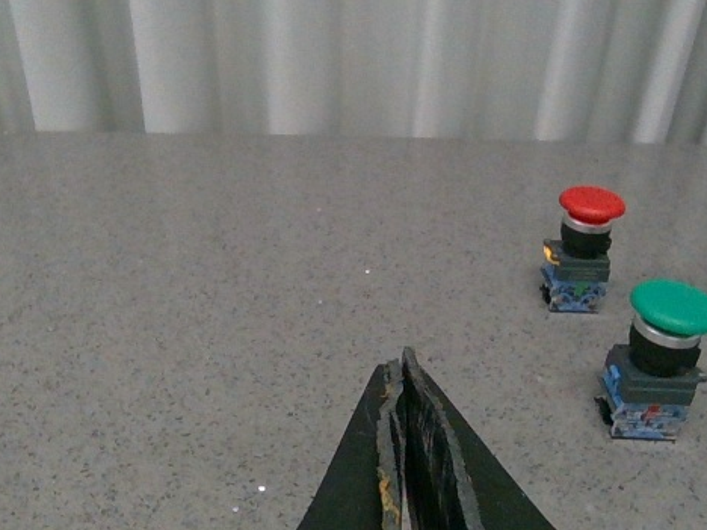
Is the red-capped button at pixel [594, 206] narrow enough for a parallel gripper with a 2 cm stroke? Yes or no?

No

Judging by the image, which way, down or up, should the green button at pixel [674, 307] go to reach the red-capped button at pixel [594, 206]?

Up

